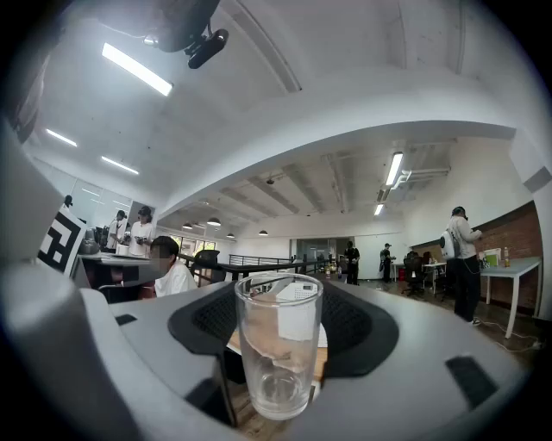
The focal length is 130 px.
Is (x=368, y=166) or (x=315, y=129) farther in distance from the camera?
(x=368, y=166)

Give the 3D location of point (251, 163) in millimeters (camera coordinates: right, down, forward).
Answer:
(-354, -709, 1550)

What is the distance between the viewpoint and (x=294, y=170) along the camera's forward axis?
3.940 m

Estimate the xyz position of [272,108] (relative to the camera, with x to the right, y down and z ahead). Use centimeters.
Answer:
(-10.6, -177.8, 173.2)

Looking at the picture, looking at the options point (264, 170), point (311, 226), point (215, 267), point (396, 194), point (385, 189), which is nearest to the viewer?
point (215, 267)

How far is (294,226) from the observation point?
7362 millimetres

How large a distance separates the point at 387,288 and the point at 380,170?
4.037 metres

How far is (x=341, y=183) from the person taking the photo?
4015 mm

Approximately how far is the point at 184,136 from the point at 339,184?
15.589 feet

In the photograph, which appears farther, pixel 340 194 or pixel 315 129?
pixel 340 194

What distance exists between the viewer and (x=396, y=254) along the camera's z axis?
4665mm

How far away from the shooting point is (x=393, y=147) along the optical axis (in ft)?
7.489

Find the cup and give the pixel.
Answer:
(279, 363)

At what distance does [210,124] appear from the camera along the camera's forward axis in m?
2.342

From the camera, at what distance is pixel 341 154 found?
295.9cm

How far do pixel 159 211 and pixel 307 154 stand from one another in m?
5.575

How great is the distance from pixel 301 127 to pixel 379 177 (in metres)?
3.739

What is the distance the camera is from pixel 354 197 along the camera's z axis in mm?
5105
